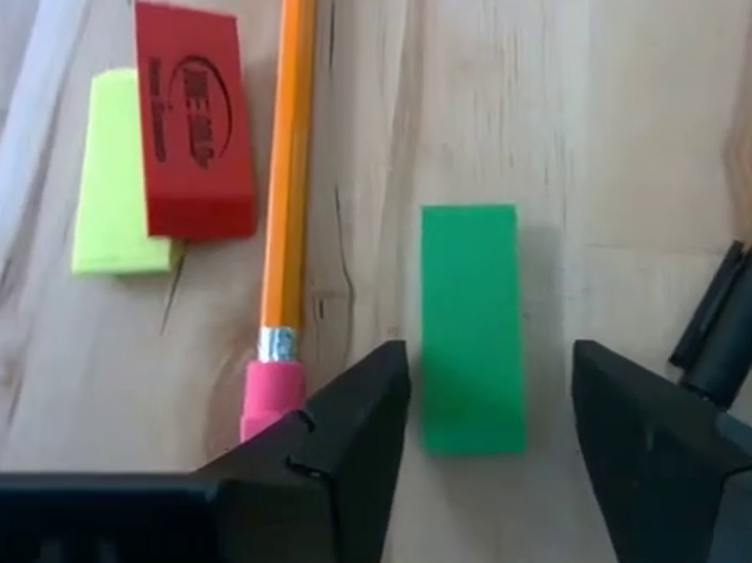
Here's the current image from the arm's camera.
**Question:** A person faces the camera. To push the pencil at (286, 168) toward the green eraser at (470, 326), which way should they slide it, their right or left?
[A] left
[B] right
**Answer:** A

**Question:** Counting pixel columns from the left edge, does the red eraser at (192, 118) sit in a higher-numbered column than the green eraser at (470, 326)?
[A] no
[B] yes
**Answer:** A

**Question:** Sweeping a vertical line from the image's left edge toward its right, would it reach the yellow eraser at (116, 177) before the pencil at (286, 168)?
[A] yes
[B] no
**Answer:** A

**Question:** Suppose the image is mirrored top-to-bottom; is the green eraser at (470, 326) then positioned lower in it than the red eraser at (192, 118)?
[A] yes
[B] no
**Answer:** B

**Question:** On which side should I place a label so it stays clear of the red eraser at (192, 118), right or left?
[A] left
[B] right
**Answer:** B

